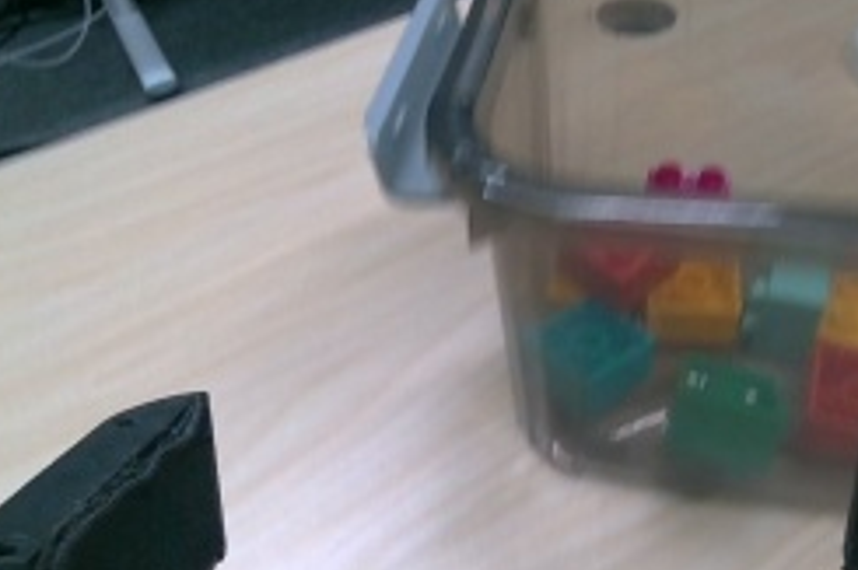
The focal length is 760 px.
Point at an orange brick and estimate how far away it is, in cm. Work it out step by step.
Location: (695, 302)
Edge pixels: (649, 304), (740, 304)
Size in the image = 740 - 649 = 91 px
True size ≈ 2.0 cm
Distance from the camera = focal length * true size / size in the image = 760 * 2.0 / 91 = 16.7 cm
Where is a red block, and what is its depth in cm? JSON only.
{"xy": [856, 375], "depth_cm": 18.0}
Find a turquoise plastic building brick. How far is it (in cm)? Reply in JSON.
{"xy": [597, 347], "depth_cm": 19.6}
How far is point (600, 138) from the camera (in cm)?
36.2
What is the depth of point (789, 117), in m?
0.369
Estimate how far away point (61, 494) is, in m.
0.070
